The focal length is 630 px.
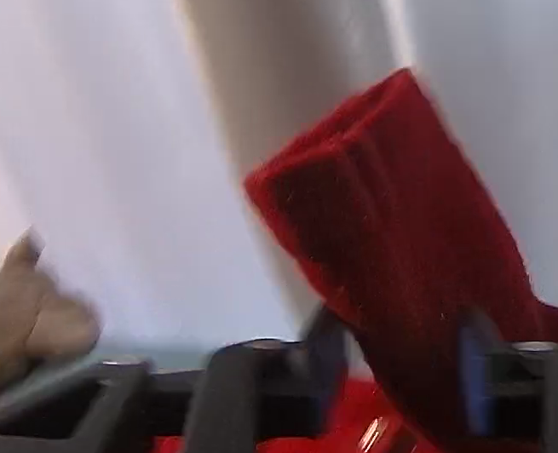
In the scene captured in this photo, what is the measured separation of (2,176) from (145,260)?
0.867 ft

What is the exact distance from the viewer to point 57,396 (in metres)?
0.084

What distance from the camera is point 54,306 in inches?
29.12

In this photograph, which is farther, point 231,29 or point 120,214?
point 120,214

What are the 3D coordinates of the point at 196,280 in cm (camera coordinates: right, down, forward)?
(-8.7, 5.6, 65.7)

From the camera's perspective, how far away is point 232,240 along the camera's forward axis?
595mm

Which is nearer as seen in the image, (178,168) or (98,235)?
(178,168)

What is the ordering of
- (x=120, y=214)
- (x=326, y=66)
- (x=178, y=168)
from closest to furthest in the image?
(x=326, y=66) < (x=178, y=168) < (x=120, y=214)

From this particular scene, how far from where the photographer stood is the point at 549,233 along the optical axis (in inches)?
16.85

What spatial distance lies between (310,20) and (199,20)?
3.42 inches

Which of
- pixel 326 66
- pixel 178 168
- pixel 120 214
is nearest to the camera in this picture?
pixel 326 66

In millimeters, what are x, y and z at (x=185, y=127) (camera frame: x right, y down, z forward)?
(-85, -87, 558)

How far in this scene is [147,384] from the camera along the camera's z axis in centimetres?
9.2

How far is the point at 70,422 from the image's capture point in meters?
0.083

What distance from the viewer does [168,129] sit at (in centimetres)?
57.2

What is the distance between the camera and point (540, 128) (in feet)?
1.286

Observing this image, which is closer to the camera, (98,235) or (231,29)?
(231,29)

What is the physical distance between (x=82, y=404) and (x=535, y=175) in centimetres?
38.9

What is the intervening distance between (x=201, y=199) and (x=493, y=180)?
277 mm

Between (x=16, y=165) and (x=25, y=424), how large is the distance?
75.4 cm

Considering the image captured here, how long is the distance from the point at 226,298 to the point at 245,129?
0.210m

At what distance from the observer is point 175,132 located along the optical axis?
56.9 centimetres

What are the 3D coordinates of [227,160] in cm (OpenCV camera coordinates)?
(-4.6, -5.6, 54.8)
